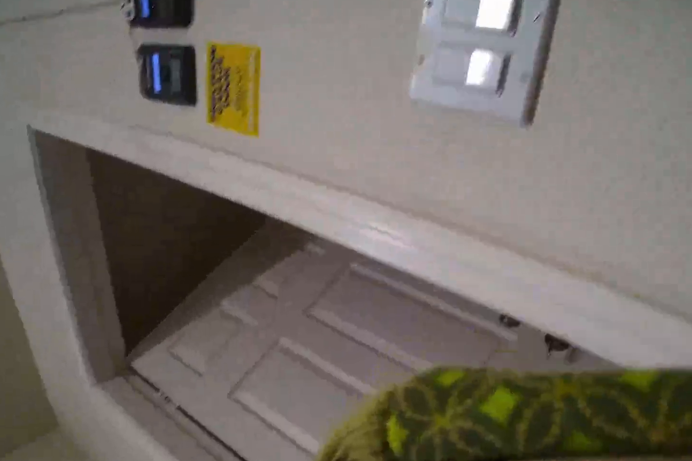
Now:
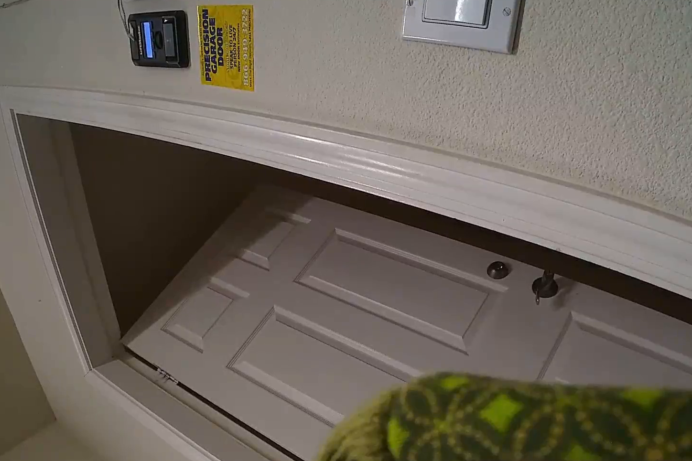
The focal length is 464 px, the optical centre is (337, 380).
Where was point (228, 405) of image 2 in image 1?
[225, 435]
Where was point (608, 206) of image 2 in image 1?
[619, 300]
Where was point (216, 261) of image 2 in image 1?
[227, 286]
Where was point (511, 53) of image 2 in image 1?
[525, 124]
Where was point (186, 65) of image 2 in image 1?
[192, 102]
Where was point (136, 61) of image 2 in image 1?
[144, 93]
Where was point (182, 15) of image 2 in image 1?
[190, 51]
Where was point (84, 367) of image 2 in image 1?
[88, 382]
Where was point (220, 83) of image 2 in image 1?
[225, 125]
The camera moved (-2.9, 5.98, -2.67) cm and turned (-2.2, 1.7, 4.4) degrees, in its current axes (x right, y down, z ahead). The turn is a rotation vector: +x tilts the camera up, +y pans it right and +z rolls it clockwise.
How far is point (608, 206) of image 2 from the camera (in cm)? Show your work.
Same point in image 1: (619, 300)
Lens distortion: too large to triangulate
Depth ≈ 38.8 cm
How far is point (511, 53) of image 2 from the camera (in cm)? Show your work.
Same point in image 1: (525, 124)
Lens distortion: too large to triangulate
Depth ≈ 37.7 cm
